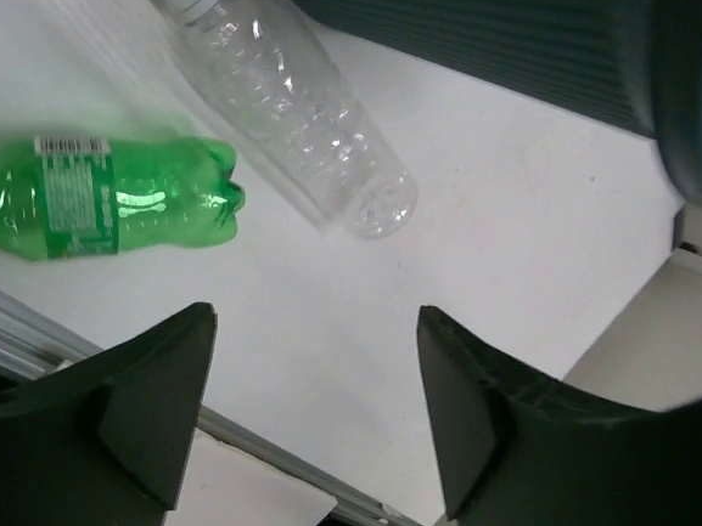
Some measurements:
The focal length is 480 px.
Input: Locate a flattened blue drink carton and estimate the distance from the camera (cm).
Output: No flattened blue drink carton in this image.
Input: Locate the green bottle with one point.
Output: (97, 214)
